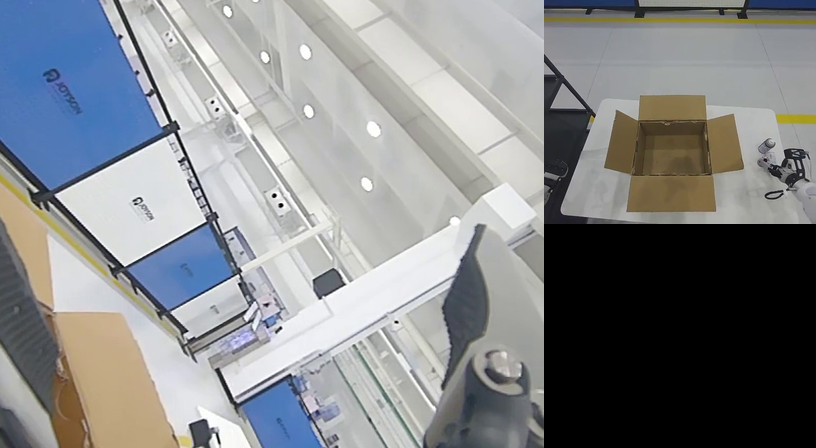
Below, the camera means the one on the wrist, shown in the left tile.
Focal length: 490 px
[request] Depth estimate for point column 13, row 81, please.
a. 8.7 feet b. 5.0 feet
[reply] a
[request] Which sits closer to the camera, point column 95, row 173 or point column 48, row 31, in this frame?
a. point column 48, row 31 b. point column 95, row 173
[reply] a
[request] How far does point column 82, row 21 lie from the point of view of this shot?
a. 12.1 feet b. 8.5 feet
[reply] b
